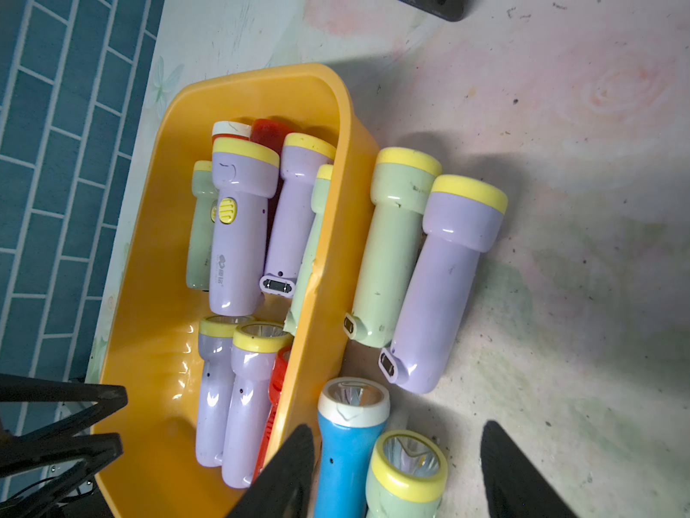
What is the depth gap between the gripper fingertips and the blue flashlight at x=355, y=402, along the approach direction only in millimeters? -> around 67 mm
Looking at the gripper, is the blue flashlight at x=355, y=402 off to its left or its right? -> left
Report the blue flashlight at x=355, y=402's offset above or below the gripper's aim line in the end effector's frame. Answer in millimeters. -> 65 mm down
